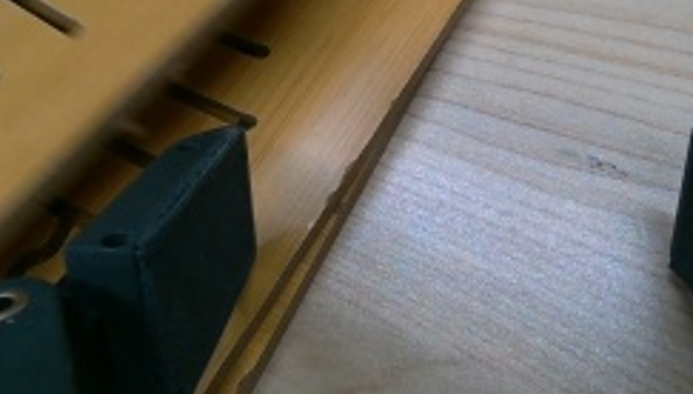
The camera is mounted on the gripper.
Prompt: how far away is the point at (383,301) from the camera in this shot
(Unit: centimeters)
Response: 10.7 centimeters.

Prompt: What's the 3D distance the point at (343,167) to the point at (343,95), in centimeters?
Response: 1.6 centimeters.

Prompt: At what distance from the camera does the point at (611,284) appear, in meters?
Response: 0.100 meters.

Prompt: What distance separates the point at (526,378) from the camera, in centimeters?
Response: 9.7 centimeters.

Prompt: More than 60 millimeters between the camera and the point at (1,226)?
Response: Yes.

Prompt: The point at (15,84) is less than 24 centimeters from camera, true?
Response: Yes.

